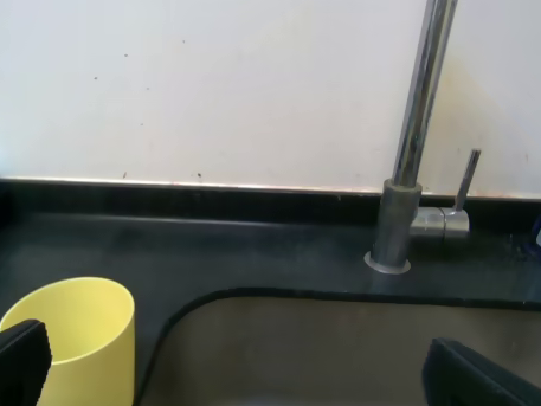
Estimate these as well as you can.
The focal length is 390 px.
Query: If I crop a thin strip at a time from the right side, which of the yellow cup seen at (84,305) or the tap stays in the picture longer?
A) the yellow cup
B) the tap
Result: A) the yellow cup
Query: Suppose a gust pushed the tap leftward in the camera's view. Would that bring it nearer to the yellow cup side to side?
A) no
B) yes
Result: B) yes
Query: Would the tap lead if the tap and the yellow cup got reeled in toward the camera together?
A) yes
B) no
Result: B) no
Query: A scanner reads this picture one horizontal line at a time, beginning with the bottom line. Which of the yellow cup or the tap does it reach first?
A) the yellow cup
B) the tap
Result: A) the yellow cup
